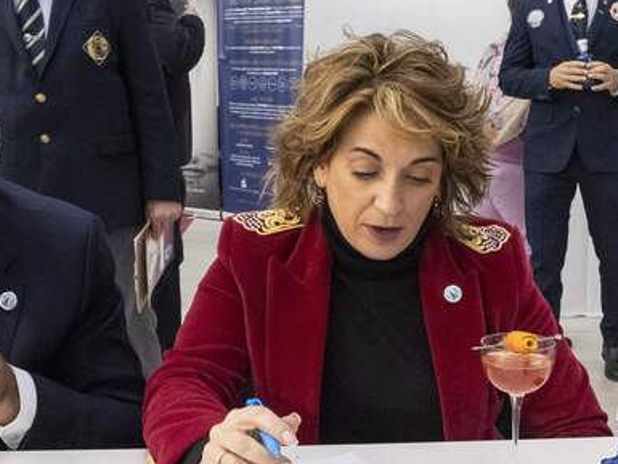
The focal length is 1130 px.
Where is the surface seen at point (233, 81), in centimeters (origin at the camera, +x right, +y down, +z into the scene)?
(-44, -88, 672)

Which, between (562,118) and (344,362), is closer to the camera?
(344,362)

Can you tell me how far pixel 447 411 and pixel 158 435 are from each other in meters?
0.51

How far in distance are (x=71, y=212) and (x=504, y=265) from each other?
73cm

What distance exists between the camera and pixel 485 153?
1.85m

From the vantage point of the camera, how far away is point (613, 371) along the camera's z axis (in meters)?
4.61

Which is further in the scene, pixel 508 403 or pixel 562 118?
pixel 562 118

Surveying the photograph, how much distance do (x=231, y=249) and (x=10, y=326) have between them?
367 millimetres

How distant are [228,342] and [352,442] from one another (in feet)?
0.88

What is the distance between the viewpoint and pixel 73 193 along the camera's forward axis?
11.5 ft

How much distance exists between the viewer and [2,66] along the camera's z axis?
3465mm

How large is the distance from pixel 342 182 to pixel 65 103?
75.2 inches

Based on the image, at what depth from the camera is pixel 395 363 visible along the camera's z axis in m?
1.80

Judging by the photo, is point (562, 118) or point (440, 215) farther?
point (562, 118)

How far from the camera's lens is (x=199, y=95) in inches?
280

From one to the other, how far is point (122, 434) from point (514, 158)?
4196mm

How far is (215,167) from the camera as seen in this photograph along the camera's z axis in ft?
23.3

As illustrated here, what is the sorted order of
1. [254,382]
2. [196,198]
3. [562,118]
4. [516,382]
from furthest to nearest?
[196,198] → [562,118] → [254,382] → [516,382]

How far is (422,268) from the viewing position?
5.84 feet

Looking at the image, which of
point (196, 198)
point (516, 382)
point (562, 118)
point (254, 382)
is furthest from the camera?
point (196, 198)

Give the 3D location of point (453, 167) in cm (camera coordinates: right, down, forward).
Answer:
(23, -10, 181)

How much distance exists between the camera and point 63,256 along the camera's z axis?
1836 millimetres

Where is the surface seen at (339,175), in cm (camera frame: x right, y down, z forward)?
(5, -9, 173)
